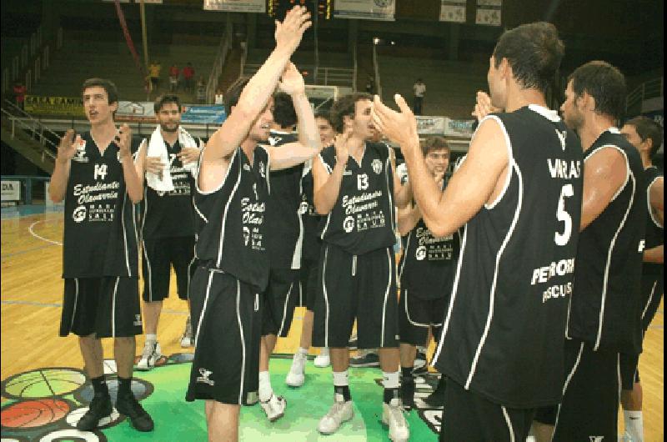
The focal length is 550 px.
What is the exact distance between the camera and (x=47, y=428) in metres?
3.73

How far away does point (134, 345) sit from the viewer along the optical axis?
13.0ft

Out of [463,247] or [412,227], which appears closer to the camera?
[463,247]

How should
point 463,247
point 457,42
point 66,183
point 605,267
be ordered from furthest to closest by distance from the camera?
point 457,42, point 66,183, point 605,267, point 463,247

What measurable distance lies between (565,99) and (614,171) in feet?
1.86

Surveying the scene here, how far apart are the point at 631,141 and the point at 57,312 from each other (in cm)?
639

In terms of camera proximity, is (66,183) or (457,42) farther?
(457,42)

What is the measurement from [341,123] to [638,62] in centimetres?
2486

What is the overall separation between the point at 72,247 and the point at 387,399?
2450 mm

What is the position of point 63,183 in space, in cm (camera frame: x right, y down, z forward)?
(-186, -26, 377)

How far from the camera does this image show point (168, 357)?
208 inches

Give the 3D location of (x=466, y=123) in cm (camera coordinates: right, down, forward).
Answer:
(488, -357, 2009)

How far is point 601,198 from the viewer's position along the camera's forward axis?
2373mm

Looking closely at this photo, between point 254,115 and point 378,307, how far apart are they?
1921 millimetres

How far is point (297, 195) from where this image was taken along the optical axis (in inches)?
177

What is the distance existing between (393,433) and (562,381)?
1.92 metres

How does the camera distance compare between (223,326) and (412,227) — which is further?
(412,227)

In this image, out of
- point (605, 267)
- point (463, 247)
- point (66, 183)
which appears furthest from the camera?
point (66, 183)

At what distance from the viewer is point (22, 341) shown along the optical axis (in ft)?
17.5

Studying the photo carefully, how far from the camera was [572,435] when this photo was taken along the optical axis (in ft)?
8.16

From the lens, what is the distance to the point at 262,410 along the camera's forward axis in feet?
13.8

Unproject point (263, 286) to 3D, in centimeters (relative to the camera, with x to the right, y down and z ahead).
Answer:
(-37, 35, 289)

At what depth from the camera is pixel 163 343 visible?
5.79 metres
